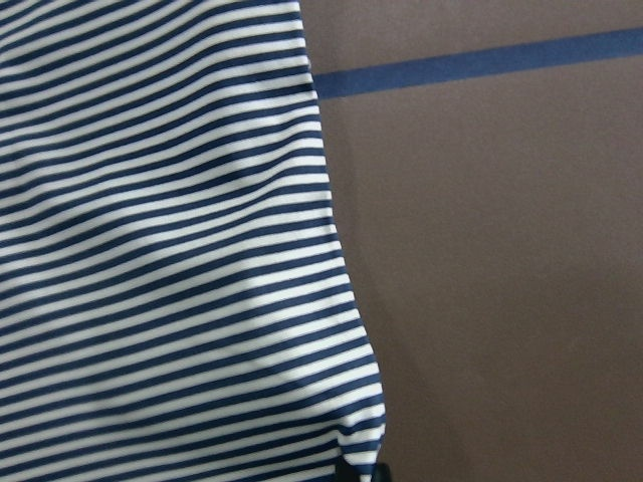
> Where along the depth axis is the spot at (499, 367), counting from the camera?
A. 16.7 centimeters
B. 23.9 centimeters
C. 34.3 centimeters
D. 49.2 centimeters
A. 16.7 centimeters
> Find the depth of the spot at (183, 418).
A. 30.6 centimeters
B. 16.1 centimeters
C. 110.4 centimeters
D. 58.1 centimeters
B. 16.1 centimeters
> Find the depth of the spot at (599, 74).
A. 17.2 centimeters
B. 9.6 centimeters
A. 17.2 centimeters
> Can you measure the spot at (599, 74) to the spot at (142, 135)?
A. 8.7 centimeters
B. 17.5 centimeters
B. 17.5 centimeters
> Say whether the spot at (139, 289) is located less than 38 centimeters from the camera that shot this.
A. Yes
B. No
A. Yes
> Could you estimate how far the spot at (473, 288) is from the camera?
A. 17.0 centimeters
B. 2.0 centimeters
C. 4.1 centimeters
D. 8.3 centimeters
A. 17.0 centimeters
